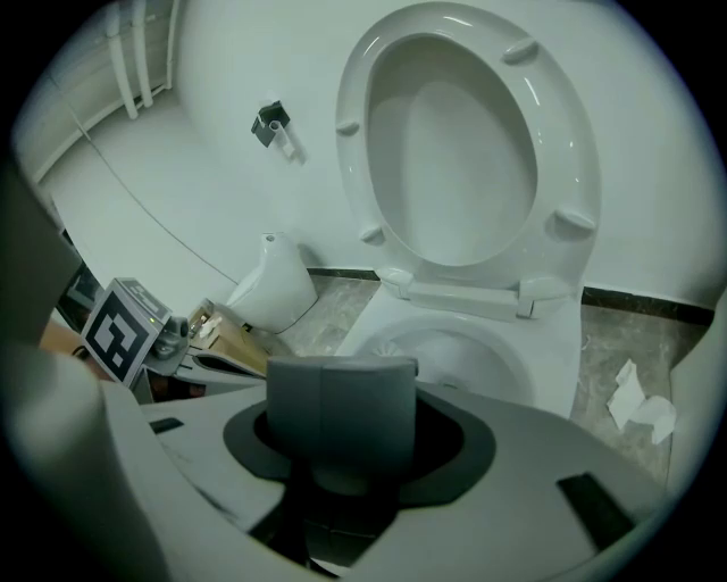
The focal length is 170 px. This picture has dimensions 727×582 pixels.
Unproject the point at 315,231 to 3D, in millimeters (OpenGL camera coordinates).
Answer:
(-313, 401, -1102)

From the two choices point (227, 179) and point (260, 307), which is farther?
point (227, 179)

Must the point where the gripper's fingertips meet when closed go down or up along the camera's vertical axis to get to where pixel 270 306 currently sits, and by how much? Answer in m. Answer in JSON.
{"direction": "down", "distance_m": 0.053}

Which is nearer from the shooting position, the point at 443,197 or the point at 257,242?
the point at 443,197

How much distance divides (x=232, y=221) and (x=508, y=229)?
1.89 m

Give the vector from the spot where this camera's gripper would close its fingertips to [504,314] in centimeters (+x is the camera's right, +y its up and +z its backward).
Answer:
(21.1, 1.9, -9.4)

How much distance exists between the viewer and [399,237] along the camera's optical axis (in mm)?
257

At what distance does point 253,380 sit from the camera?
0.500 ft

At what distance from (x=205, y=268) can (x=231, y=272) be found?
0.25 meters

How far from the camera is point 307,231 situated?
3.803 feet

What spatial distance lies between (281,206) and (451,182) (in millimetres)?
1209

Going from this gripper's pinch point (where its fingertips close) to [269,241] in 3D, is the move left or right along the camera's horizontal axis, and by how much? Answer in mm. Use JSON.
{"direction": "left", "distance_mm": 578}

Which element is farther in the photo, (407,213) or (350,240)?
(350,240)

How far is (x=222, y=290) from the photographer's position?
137.5 centimetres

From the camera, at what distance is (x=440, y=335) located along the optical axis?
1.120 feet

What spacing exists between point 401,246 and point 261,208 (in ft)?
4.90

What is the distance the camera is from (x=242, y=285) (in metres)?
1.07

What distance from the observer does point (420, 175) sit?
0.763 ft

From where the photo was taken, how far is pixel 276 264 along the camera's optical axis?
1021 mm

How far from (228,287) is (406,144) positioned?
1815 mm

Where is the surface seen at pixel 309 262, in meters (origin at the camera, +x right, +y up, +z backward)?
(-0.478, 0.263, -1.525)

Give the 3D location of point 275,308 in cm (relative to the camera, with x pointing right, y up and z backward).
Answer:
(-58.9, -12.3, -109.8)

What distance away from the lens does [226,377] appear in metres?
0.13

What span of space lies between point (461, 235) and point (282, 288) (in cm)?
108.5

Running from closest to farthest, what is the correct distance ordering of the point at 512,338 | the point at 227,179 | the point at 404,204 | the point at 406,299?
the point at 512,338 → the point at 404,204 → the point at 406,299 → the point at 227,179

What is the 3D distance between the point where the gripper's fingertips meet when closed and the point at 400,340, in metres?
0.25

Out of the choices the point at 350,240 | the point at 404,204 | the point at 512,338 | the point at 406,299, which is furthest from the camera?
the point at 350,240
